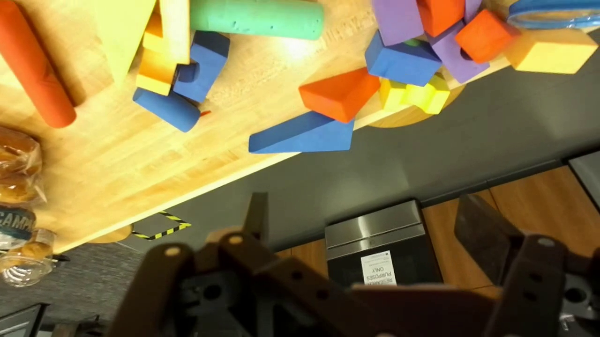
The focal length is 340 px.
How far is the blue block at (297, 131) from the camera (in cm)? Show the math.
True size ≈ 14.4 cm
Edges: (255, 133), (352, 130)
Apparent size = √((352 − 255)² + (133 − 130)²) = 97 px
Distance = focal length × true size / apparent size = 340 × 14.4 / 97 = 50.5 cm
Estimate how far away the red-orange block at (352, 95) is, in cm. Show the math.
True size ≈ 9.3 cm
Edges: (308, 108), (378, 88)
Apparent size = √((378 − 308)² + (108 − 88)²) = 73 px
Distance = focal length × true size / apparent size = 340 × 9.3 / 73 = 43.3 cm
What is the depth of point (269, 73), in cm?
43.0
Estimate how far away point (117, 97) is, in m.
0.451
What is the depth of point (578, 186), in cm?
191.3
